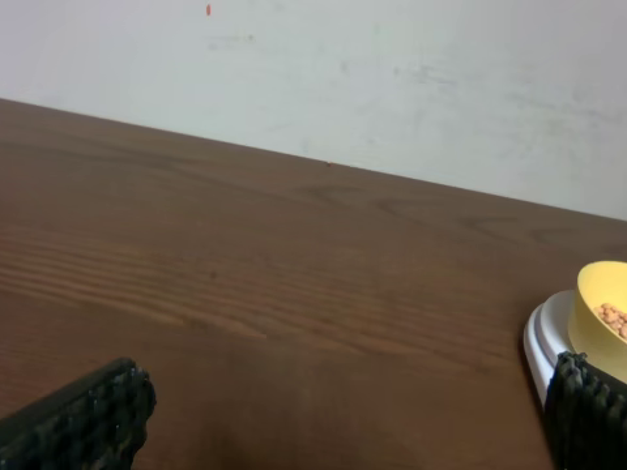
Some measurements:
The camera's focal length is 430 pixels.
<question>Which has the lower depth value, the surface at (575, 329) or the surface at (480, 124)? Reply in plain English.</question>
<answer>The surface at (575, 329), it seems.</answer>
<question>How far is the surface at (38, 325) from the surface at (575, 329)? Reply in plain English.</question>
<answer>I'd say 37.6cm.</answer>
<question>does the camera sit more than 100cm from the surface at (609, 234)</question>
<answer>no</answer>
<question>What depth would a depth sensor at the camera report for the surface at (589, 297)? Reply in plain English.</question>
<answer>Approximately 32.7cm.</answer>
